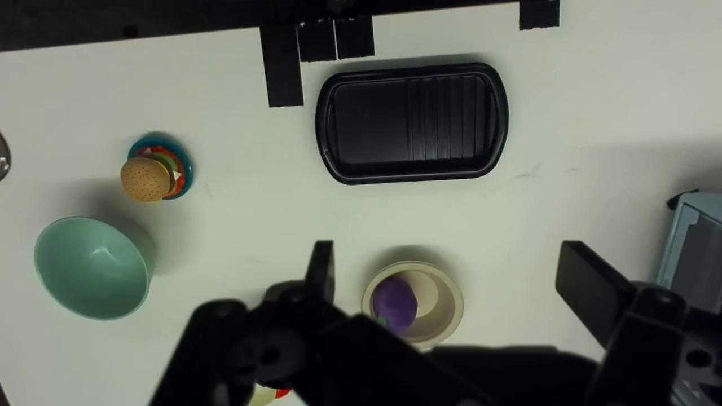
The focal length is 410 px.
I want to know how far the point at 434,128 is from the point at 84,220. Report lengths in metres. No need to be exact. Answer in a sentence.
Measured in 3D, the distance from the point at 434,128 to the point at 84,220 is 0.53 metres.
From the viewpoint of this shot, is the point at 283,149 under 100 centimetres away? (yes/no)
yes
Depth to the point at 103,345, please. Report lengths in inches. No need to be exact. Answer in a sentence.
The camera sees the point at 103,345 at a depth of 30 inches.
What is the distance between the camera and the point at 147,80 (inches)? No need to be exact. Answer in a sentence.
Looking through the camera, the point at 147,80 is about 23 inches away.
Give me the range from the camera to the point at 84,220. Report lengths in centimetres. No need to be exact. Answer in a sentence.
In this image, the depth of the point at 84,220 is roughly 62 centimetres.
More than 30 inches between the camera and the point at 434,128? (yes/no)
no
